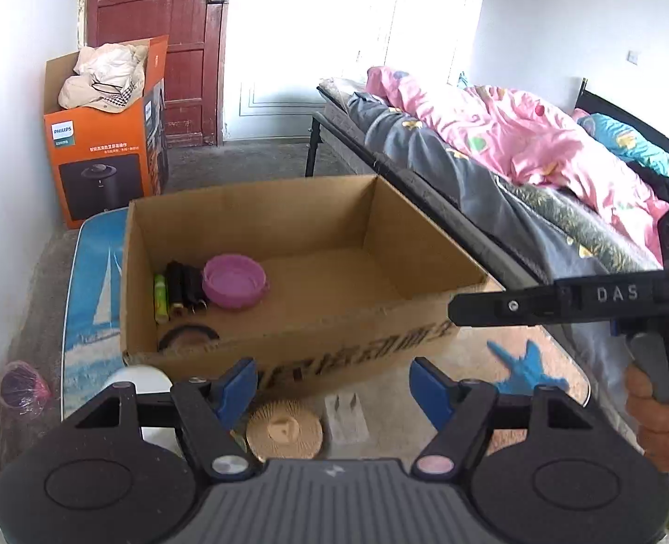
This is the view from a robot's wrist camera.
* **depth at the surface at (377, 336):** 10.8 in
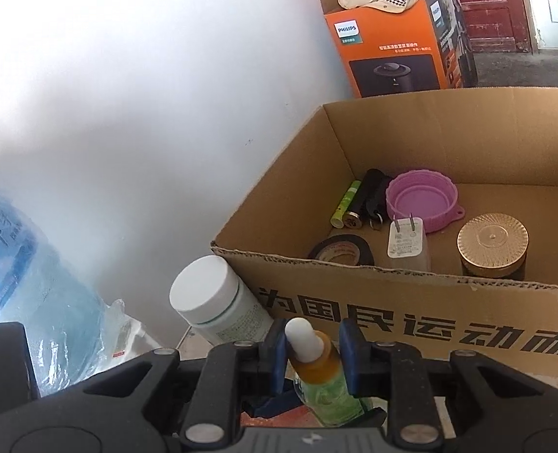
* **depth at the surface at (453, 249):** 11.9 in
